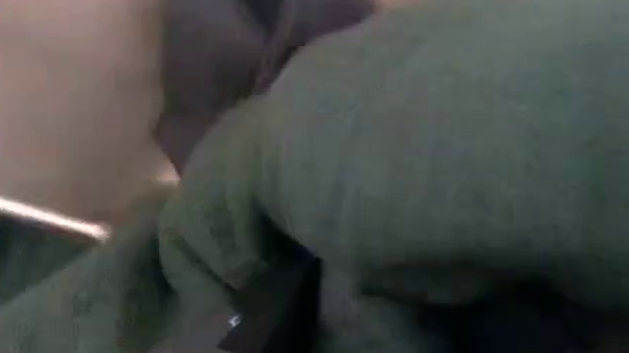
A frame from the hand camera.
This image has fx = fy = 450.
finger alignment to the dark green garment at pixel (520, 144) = 2 centimeters right; 4 centimeters up.
